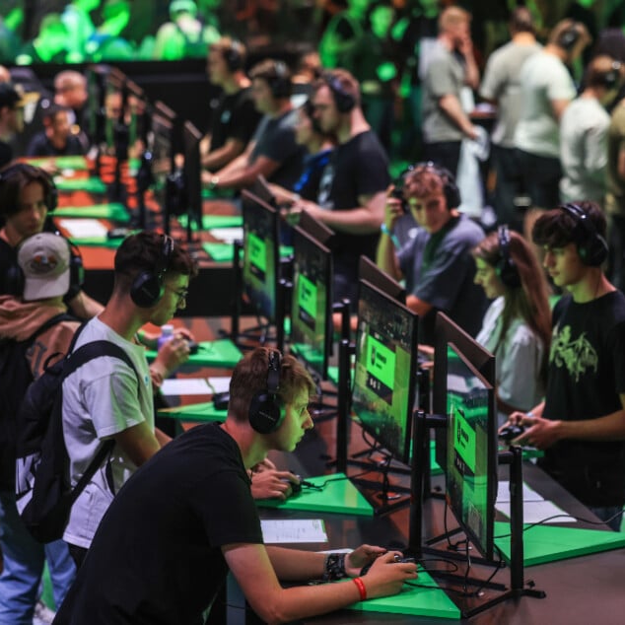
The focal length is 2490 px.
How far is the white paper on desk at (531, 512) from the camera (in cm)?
729.3
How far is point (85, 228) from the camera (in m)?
14.270
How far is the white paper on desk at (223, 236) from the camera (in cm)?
1422.6
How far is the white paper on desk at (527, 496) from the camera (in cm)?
757.9
